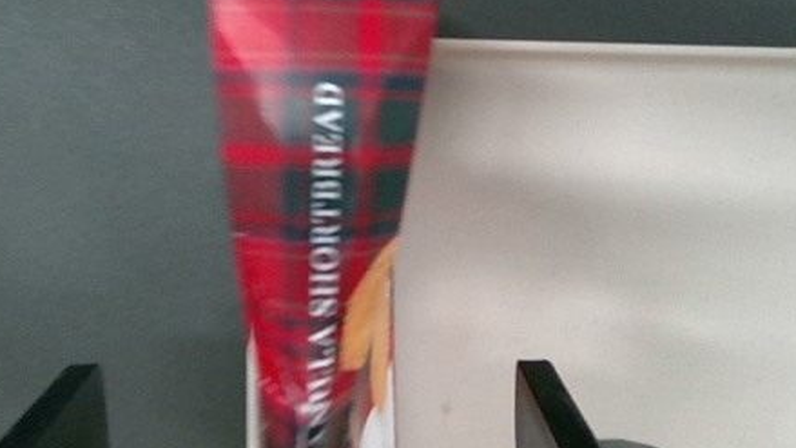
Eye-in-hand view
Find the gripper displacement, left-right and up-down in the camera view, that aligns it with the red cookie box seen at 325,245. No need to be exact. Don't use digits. right one centimetre and up four centimetres
